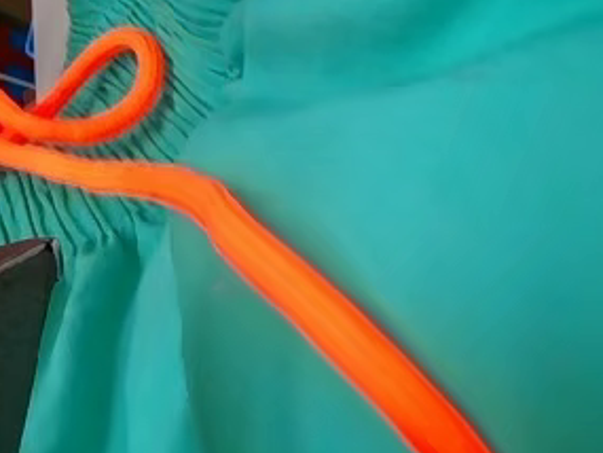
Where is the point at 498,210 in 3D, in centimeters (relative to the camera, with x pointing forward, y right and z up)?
(7.5, 1.8, 0.2)

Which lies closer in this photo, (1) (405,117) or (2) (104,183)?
(1) (405,117)

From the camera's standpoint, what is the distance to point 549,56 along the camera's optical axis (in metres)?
0.077

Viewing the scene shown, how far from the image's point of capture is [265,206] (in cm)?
9.4

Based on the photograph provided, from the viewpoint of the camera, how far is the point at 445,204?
0.078 metres

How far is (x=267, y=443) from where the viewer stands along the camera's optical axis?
3.33 inches

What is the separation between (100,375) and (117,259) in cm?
1.9

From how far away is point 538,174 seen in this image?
0.243ft

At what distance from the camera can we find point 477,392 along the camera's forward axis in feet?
0.232

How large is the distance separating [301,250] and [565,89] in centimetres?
3.1

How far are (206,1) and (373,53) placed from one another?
0.177ft

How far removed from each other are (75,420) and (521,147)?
7.9cm

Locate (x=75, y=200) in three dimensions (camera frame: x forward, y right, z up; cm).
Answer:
(14.0, -3.8, 0.5)

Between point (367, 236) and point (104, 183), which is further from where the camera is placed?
point (104, 183)

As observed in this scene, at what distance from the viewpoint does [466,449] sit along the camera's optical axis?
6.7cm

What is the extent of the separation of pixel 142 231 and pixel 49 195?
19 mm

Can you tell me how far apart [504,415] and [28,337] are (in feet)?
0.169

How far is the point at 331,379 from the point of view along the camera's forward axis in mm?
79

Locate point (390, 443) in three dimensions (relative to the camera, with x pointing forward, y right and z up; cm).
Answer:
(7.4, 0.8, -1.9)

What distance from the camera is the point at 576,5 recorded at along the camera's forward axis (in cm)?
8.3
